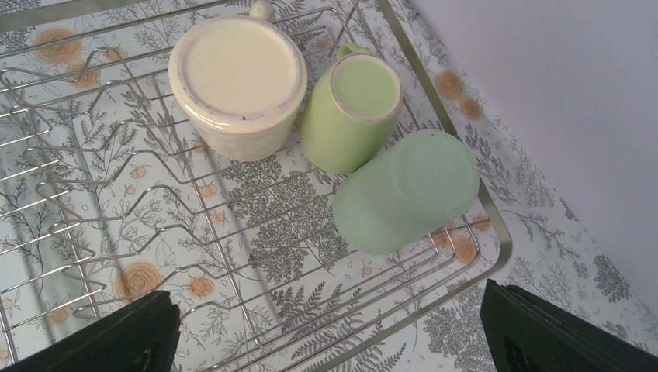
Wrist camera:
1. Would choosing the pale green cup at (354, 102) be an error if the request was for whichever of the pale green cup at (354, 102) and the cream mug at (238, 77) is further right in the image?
No.
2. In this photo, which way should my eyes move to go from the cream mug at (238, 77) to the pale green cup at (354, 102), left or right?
Right.
